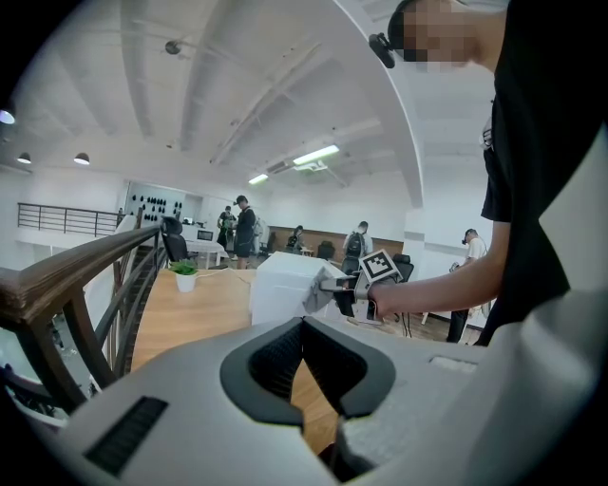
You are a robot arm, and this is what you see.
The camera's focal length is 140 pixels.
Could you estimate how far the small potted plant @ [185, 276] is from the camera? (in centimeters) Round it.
59 centimeters.
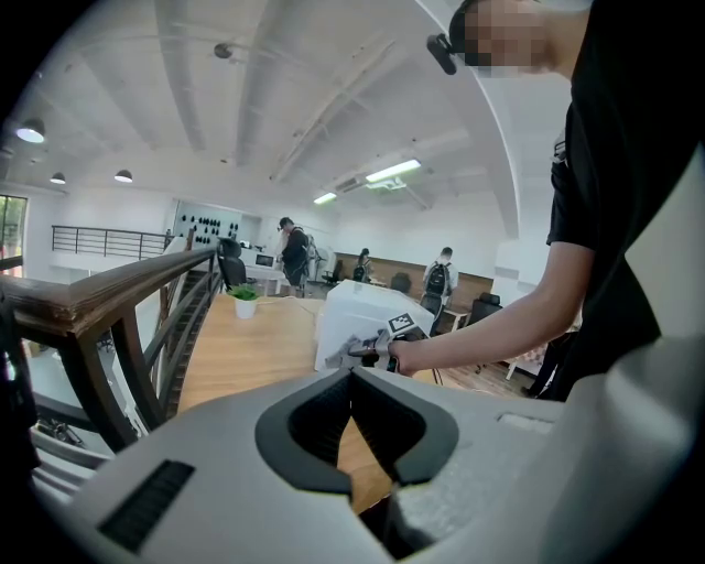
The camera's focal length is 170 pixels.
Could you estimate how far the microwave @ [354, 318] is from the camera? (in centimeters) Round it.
45 centimeters.
